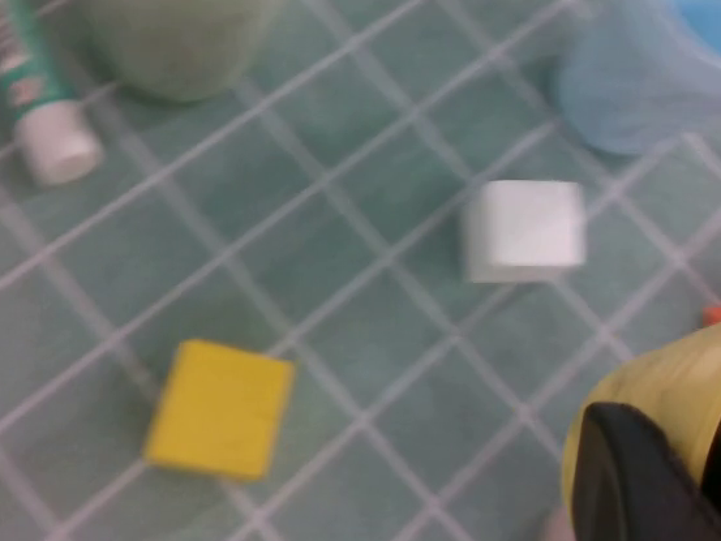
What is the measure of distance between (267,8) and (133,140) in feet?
0.258

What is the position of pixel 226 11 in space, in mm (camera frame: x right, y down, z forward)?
(-41, -79, 242)

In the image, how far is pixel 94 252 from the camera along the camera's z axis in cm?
28.2

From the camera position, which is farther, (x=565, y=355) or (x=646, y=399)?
(x=565, y=355)

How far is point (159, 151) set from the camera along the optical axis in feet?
0.985

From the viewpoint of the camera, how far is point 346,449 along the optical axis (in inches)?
11.08

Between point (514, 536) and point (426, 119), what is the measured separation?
0.168m

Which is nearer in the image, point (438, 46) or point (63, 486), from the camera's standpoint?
point (63, 486)

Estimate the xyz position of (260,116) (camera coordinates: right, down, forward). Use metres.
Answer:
(-0.040, -0.061, 0.315)

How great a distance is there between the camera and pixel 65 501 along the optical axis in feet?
0.838

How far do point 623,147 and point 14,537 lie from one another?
27.6 centimetres

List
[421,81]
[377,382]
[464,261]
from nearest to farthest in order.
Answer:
[377,382] < [464,261] < [421,81]

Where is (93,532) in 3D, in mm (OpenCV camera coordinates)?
(-85, 84, 255)

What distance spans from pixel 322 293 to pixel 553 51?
0.161 meters

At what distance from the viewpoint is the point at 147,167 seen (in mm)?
297

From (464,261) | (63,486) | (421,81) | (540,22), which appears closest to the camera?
(63,486)

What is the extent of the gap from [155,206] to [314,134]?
7.0cm

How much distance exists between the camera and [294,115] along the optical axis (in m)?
0.319

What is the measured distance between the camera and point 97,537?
0.835 ft

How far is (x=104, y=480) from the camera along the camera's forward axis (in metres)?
0.260

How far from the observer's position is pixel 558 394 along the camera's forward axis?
1.009 ft

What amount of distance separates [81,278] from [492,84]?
0.622ft

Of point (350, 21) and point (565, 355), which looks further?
point (350, 21)
